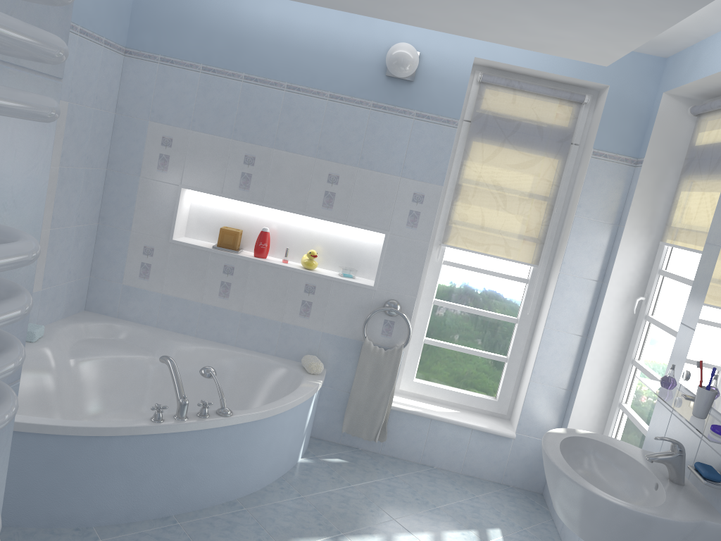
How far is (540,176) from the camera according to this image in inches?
146

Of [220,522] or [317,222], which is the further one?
[317,222]

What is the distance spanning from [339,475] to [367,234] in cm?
142

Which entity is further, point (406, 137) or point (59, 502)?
point (406, 137)

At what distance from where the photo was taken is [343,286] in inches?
146

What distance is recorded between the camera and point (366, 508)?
10.4ft

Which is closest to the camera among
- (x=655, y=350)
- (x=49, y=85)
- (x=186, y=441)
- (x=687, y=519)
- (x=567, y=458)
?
(x=49, y=85)

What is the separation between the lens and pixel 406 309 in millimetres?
3700

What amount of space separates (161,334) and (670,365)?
2.74 metres

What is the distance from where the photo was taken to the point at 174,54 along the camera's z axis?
362 centimetres

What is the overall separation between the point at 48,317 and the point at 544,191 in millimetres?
2930

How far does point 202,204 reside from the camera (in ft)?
12.8

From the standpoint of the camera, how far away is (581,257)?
3.57 metres

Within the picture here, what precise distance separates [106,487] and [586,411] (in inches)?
101

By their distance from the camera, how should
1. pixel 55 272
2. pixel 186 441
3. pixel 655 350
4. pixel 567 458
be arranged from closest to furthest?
pixel 567 458 → pixel 186 441 → pixel 655 350 → pixel 55 272

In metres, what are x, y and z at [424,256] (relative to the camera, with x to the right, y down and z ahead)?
(0.37, -0.08, 3.65)

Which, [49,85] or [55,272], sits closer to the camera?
[49,85]

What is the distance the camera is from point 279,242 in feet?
12.8

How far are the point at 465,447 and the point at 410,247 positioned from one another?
1.26m

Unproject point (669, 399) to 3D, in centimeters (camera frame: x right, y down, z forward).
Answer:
(108, 45, 219)

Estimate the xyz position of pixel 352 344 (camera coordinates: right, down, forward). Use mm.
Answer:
(-49, 447, 3758)

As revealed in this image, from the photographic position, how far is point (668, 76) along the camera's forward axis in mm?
3302

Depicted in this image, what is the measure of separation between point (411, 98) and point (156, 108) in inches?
58.7
